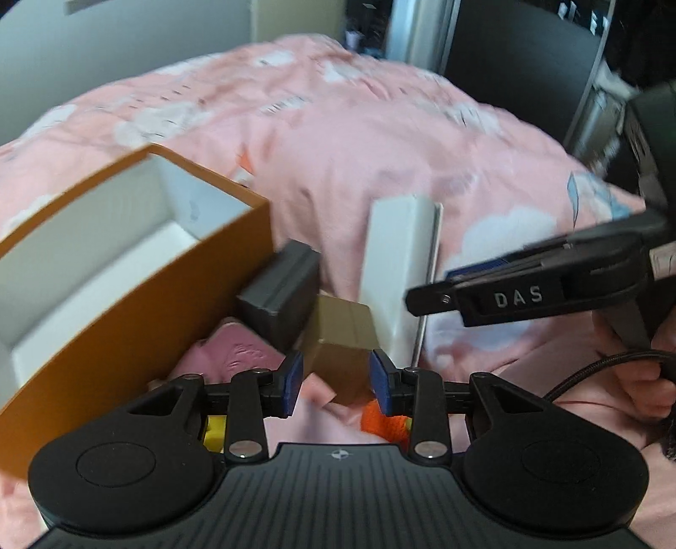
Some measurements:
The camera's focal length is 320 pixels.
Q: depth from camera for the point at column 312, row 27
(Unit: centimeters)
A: ~176.6 centimeters
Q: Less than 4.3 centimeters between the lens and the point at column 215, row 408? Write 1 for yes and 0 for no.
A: 0
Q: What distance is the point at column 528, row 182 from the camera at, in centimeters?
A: ~23.9 centimeters
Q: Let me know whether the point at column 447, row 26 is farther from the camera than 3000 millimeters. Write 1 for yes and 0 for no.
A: 0
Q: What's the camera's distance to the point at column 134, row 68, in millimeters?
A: ~1228 millimeters
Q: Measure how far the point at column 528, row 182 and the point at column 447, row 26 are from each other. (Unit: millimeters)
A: ~1949 millimeters
